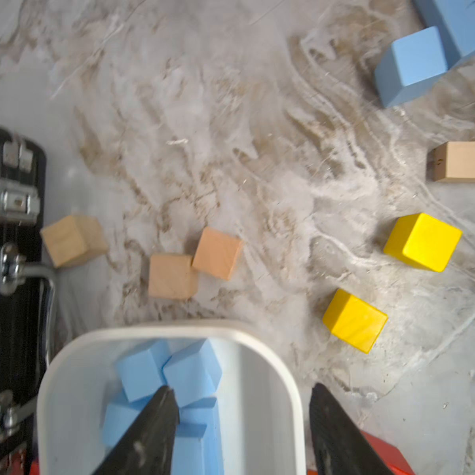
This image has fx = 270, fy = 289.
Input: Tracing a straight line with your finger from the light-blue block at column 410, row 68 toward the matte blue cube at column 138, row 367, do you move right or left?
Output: Left.
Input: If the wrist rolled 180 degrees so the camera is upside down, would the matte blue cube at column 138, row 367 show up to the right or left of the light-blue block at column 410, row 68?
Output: Right.
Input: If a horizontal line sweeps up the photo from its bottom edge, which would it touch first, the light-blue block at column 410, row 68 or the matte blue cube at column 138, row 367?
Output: The matte blue cube.
